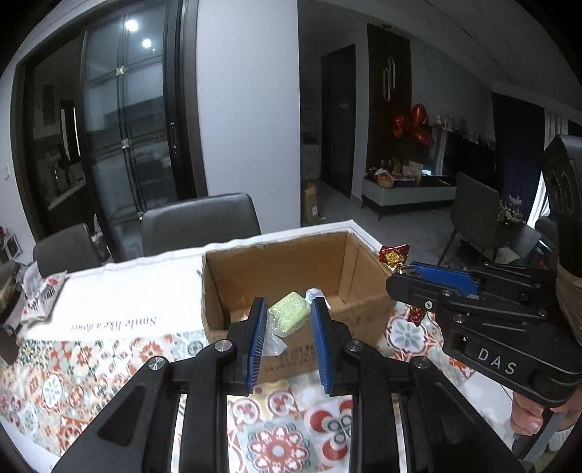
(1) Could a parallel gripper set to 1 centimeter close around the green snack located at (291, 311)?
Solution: No
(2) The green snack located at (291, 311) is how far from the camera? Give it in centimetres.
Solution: About 12.8 centimeters
